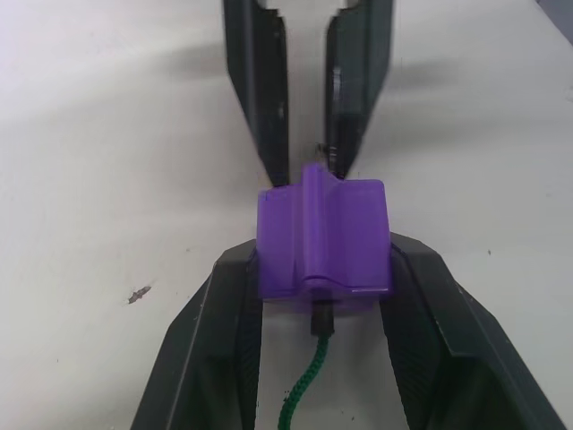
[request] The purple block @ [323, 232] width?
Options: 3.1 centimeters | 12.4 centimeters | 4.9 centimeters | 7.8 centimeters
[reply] 3.1 centimeters
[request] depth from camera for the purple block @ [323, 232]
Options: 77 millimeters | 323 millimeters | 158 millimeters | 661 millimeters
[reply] 77 millimeters
